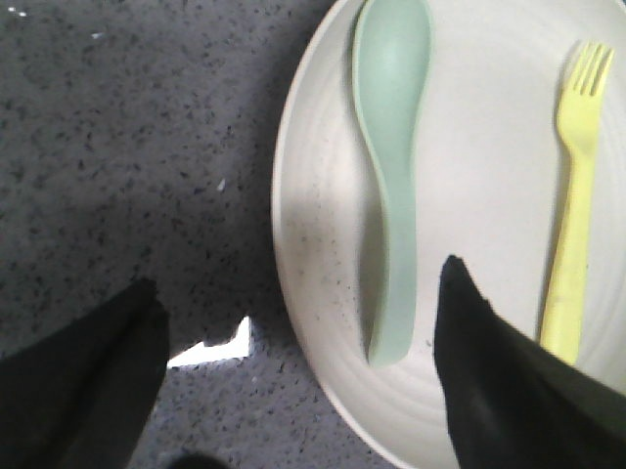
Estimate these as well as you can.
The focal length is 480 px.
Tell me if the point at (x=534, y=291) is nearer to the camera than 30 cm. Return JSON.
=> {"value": true}
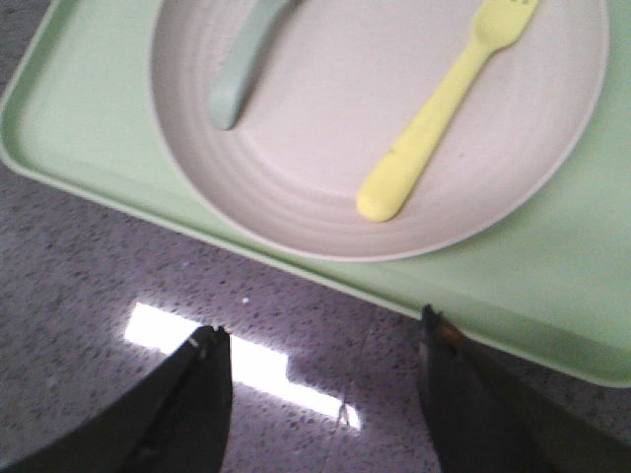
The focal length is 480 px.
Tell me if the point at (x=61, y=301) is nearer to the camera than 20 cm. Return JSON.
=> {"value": false}
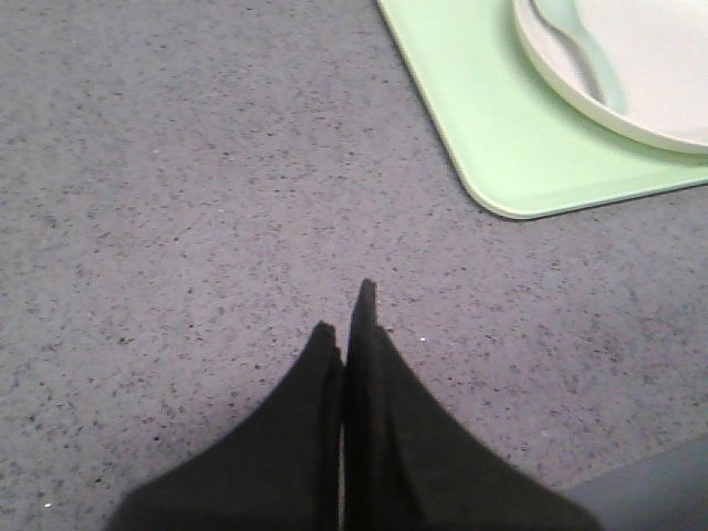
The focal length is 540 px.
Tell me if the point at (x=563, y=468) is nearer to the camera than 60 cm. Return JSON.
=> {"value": true}
